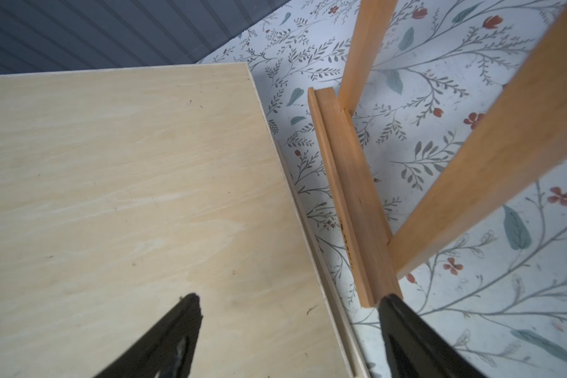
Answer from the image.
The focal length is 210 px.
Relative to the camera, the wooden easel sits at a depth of 52 mm.
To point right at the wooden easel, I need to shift 60 mm right and 73 mm up.
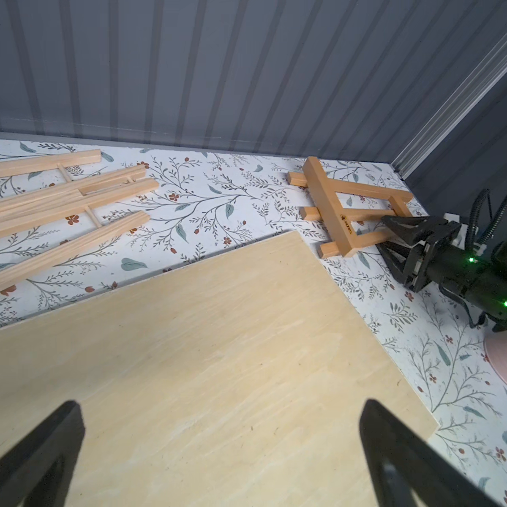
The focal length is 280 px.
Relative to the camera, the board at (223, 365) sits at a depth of 317 mm.
